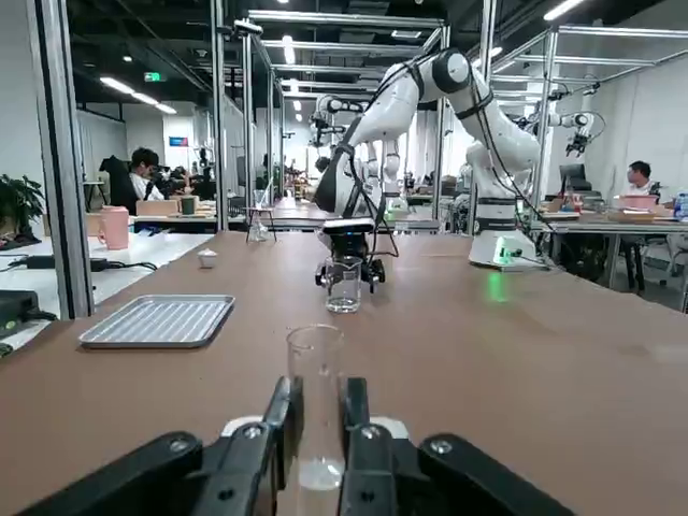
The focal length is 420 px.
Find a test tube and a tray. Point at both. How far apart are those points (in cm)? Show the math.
Test tube: pixel (316, 344), depth ~ 13.6 cm
Tray: pixel (175, 321), depth ~ 73.0 cm
Offset across the image ~ 29.9 cm
Depth offset = 73.0 - 13.6 = 59.4 cm
Straight-line distance = sqrt(offset across the image**2 + depth offset**2) = sqrt(29.9**2 + 59.4**2) = 66.5 cm
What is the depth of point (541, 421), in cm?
45.5
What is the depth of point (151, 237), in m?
1.753
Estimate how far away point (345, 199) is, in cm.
99.5
